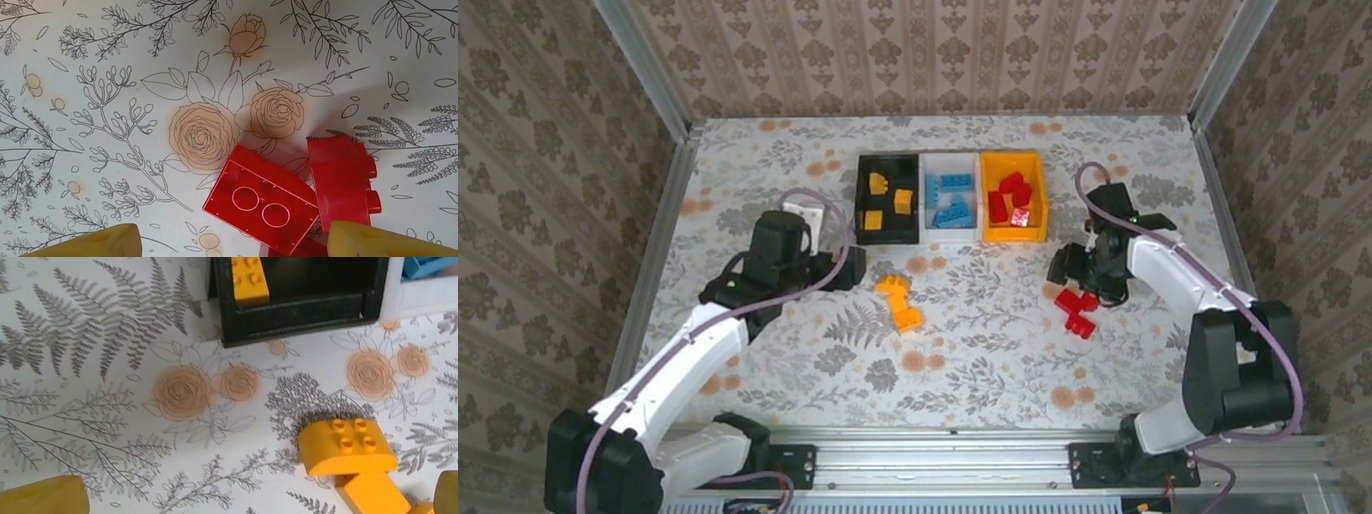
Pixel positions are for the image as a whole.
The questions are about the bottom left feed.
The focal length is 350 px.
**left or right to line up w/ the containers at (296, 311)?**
right

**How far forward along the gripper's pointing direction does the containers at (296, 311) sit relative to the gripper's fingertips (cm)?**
about 16.5cm

